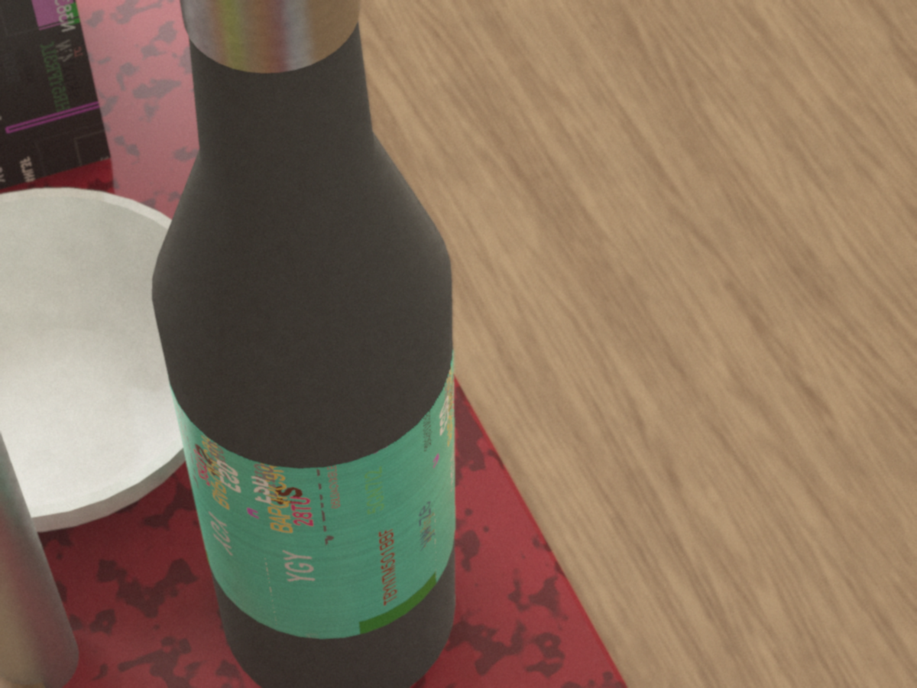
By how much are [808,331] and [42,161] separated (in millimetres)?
1200

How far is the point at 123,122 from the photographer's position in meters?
0.600

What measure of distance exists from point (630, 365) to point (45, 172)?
1132 mm

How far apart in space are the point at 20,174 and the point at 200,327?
0.752ft

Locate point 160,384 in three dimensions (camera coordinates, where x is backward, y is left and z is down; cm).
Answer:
(-53.8, 8.1, 1.1)

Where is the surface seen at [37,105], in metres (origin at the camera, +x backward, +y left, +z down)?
(-0.563, 0.121, -0.068)

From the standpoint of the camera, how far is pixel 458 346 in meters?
1.694

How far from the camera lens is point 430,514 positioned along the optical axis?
17.11 inches

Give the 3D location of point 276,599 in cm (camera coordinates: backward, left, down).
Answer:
(-44.3, 4.1, 5.8)

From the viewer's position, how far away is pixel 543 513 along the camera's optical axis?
1599 mm

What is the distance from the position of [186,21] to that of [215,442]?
104 millimetres

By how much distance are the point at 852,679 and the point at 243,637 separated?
111.4 centimetres

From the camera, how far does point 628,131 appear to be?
1835 millimetres

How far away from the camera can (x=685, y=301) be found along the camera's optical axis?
172.1 cm

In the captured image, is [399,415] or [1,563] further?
[1,563]

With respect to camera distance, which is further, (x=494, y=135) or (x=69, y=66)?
(x=494, y=135)

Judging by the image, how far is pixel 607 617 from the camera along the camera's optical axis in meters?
1.544

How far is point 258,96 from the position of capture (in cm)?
32.7

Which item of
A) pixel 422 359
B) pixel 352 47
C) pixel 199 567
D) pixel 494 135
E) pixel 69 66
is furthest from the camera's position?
pixel 494 135

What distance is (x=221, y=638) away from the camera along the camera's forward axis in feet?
1.639

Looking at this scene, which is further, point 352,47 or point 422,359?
point 422,359

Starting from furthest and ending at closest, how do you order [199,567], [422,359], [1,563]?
[199,567]
[1,563]
[422,359]

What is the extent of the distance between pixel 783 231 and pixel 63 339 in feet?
4.220
